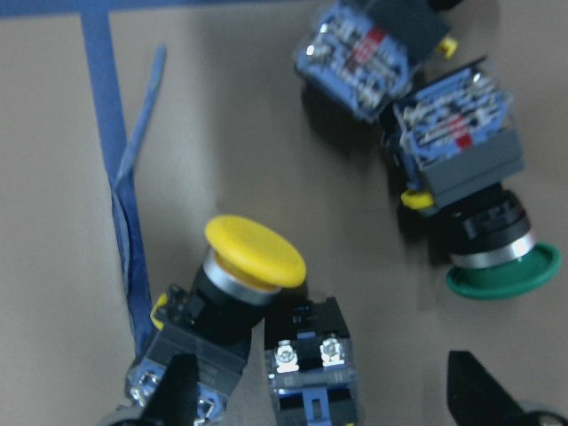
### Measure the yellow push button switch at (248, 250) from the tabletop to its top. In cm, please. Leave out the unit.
3.3

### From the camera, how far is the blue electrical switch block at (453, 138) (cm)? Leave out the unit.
13.2

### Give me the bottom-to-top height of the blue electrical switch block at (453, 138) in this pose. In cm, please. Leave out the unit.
3.1

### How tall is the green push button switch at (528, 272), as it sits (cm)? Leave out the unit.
3.7

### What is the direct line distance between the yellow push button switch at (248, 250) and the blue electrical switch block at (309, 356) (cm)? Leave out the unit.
4.2

